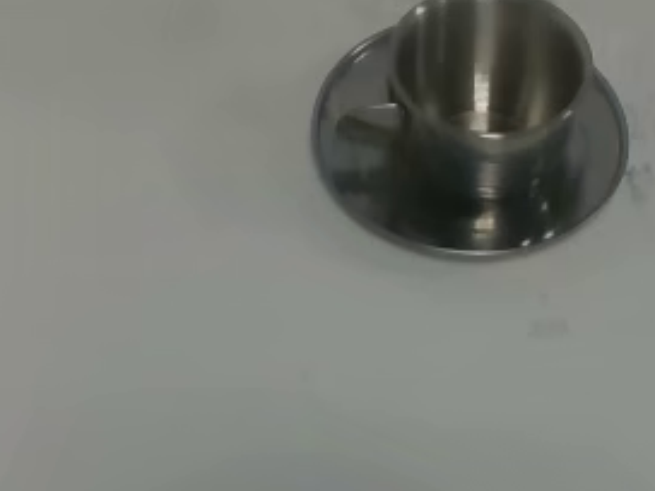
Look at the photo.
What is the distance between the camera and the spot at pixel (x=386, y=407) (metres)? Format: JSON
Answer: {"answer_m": 0.397}
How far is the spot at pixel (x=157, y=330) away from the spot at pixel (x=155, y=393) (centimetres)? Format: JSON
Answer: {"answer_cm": 2.1}
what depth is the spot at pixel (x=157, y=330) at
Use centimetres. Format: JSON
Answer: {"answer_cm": 41.3}
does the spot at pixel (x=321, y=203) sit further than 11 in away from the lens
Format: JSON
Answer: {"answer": true}
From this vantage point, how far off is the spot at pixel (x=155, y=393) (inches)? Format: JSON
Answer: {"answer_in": 15.8}
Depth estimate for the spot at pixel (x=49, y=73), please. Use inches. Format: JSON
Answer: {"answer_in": 18.6}
